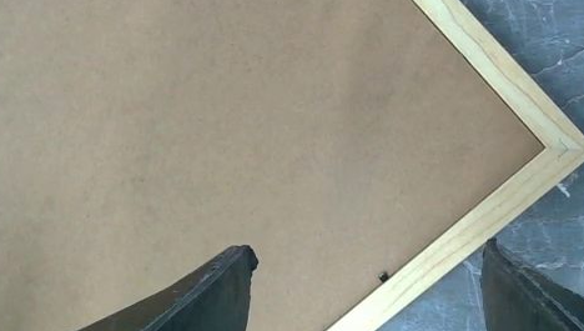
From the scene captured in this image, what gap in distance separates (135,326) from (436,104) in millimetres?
205

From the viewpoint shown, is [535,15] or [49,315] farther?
[49,315]

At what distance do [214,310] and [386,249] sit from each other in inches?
6.74

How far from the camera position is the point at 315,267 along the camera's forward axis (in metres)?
0.29

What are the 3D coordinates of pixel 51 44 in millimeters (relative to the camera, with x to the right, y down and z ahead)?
(-150, -76, 370)

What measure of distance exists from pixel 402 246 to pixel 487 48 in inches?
4.15

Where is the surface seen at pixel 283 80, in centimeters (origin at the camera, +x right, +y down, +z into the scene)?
(-0.3, -4.6, 30.0)

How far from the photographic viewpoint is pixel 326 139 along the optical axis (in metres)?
0.29

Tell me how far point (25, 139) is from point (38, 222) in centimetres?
5.5

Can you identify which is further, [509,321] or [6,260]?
[6,260]

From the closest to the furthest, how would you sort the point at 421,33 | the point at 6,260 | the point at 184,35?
the point at 421,33, the point at 184,35, the point at 6,260

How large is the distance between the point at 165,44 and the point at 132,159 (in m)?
0.07

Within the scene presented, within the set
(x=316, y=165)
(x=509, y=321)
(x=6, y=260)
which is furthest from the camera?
(x=6, y=260)

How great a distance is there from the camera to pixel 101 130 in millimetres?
350

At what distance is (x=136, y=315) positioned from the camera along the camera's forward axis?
9.8cm

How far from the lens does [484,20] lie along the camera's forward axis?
0.25 meters

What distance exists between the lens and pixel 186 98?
324mm

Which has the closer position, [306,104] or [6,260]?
[306,104]

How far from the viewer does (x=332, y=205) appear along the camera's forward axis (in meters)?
0.28

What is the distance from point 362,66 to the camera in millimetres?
281

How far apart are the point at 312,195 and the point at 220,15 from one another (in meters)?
0.12

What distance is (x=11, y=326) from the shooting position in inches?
14.87

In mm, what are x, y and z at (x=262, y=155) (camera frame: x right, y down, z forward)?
(-15, -5, 302)
